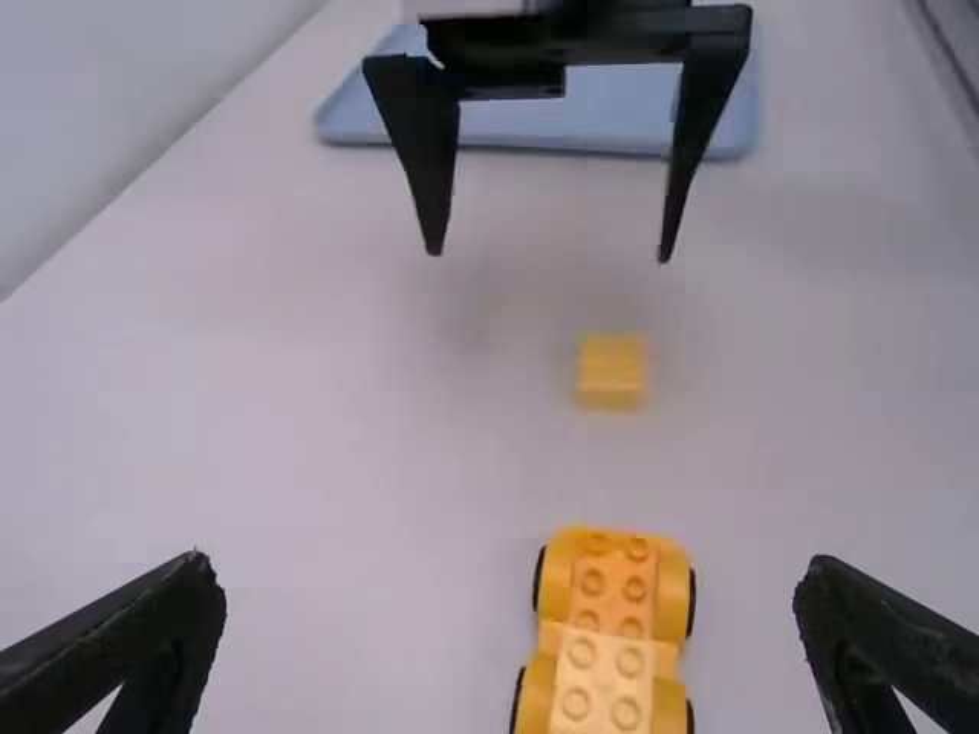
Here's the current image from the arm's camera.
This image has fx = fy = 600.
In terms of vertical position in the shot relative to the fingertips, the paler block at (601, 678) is further down.
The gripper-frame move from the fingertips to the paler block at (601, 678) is 3 cm to the right, 10 cm down and 6 cm forward.
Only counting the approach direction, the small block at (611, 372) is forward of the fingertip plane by 20 cm.
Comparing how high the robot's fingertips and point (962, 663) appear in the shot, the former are higher.
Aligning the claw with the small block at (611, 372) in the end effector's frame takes 5 cm to the right and 6 cm down.
